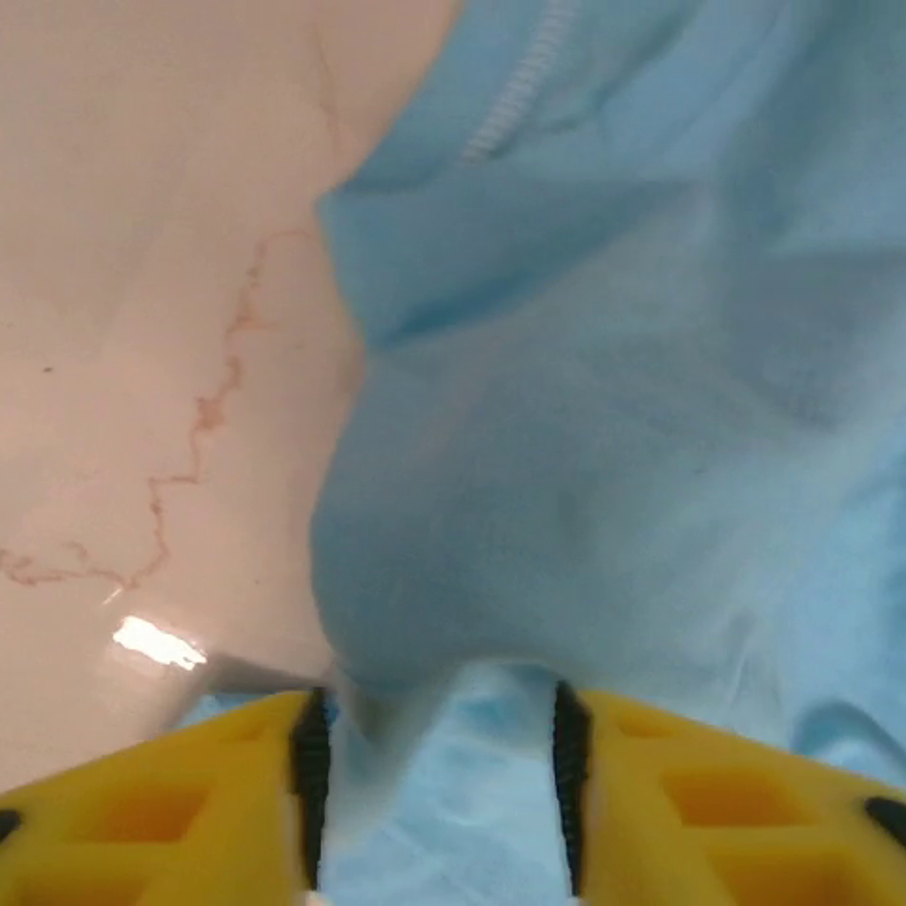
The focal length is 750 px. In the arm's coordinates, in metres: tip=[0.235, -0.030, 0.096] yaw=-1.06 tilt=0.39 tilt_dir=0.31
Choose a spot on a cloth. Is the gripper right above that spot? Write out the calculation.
Cloth: at (663, 250)
Spot straight below the gripper: (412, 584)
Offset right in the picture ≈ 0.056 m
Offset up in the picture ≈ 0.073 m
Picture right, in the arm's axes = (cos(yaw), sin(yaw)) = (cos(-1.06), sin(-1.06)) = (0.489, -0.872)
Picture up, in the arm's axes = (-sin(yaw), cos(yaw)) = (0.872, 0.489)
Move = offset right * picture right + offset up * picture up = 0.056 * (0.489, -0.872) + 0.073 * (0.872, 0.489) = (0.091, -0.013) m
Target = tip + move = (0.235, -0.030) + (0.091, -0.013) = (0.326, -0.043) m
Length of the move = sqrt(0.091^2 + (-0.013)^2) = 0.092 m
Lined up (within 0.02 m)? 0.092 >= 0.02, so no
